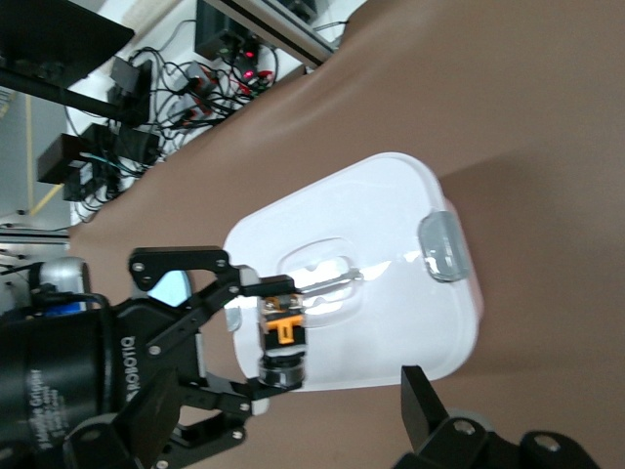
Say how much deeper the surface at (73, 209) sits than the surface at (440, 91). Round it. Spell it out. Seventy-nine centimetres
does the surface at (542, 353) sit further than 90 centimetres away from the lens Nope
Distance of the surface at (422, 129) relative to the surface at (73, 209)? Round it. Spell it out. One hundred twenty-six centimetres
